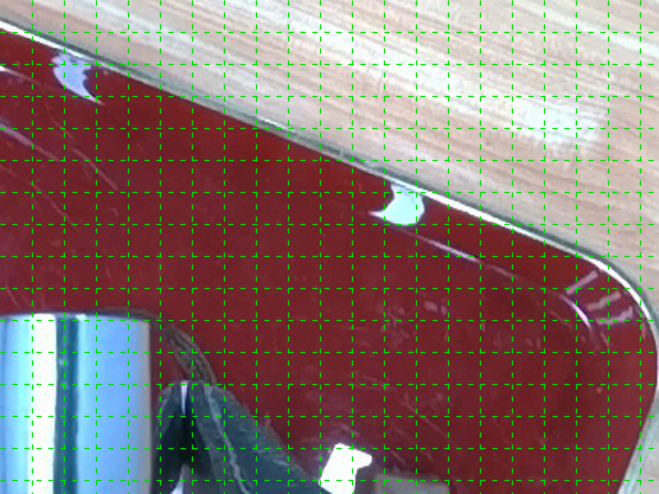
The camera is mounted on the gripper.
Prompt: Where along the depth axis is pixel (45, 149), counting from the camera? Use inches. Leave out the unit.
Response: 11.0

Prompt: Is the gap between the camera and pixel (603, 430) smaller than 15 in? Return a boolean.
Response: true

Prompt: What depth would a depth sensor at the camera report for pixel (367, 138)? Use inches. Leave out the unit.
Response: 11.6

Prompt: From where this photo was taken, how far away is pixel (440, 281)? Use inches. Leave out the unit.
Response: 11.4

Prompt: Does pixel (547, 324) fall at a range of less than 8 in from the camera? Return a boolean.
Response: false

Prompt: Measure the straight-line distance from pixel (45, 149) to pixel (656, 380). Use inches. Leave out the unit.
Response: 6.4

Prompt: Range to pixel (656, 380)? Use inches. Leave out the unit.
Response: 10.8

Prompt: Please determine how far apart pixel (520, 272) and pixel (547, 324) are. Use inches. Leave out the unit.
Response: 0.6

